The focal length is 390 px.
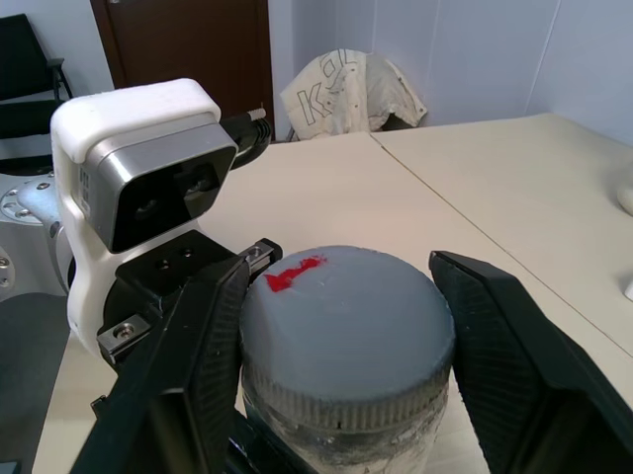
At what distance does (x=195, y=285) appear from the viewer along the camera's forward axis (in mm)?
77

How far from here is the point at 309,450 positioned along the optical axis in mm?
81

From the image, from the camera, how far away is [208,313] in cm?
7.0

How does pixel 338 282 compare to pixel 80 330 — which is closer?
pixel 338 282

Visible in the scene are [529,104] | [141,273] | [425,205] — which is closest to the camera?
[141,273]

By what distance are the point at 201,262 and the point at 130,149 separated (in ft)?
0.17

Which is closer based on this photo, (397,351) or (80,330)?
(397,351)

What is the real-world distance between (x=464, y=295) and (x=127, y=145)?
91mm

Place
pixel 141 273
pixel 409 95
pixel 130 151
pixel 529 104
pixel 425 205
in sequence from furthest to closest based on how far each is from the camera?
pixel 409 95 > pixel 529 104 > pixel 425 205 > pixel 141 273 > pixel 130 151

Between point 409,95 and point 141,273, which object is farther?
point 409,95

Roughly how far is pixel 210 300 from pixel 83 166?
6.2 centimetres

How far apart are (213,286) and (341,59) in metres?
1.31

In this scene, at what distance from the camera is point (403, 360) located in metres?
0.07

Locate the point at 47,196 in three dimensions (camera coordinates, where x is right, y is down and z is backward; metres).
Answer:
(-0.126, -0.018, -0.183)

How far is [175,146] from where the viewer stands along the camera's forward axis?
108 mm

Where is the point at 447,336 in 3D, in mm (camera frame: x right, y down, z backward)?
(27, 21, -80)

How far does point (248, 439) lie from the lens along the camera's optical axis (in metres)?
0.10

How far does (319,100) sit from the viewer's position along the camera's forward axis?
1313mm

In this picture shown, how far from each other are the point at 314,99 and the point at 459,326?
1329 mm

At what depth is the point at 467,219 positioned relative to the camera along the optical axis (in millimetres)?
465

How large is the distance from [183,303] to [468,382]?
0.192 feet

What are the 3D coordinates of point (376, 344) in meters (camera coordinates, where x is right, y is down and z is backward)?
(0.012, 0.022, -0.078)

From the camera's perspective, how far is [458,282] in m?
0.09
